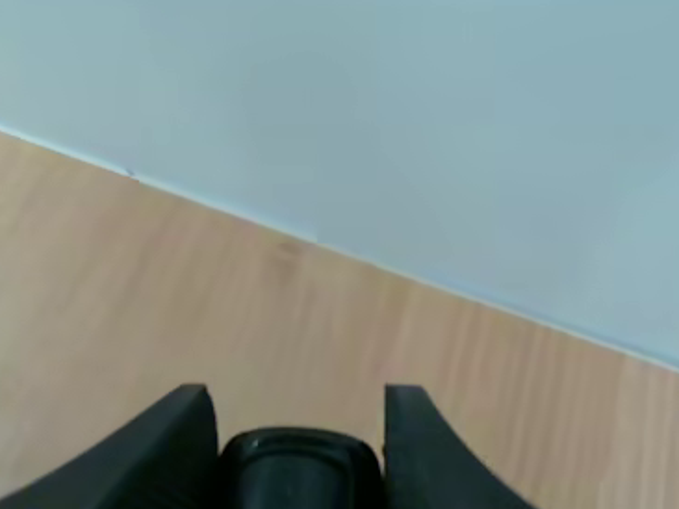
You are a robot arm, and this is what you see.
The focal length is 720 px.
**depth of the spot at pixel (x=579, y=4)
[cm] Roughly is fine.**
14 cm

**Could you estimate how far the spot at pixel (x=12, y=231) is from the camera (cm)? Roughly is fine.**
27 cm

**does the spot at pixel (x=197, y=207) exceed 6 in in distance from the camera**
Yes

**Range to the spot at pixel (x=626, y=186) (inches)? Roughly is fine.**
7 in

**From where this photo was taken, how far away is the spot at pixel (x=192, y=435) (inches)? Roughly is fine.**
4 in

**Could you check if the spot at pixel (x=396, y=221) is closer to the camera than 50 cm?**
Yes

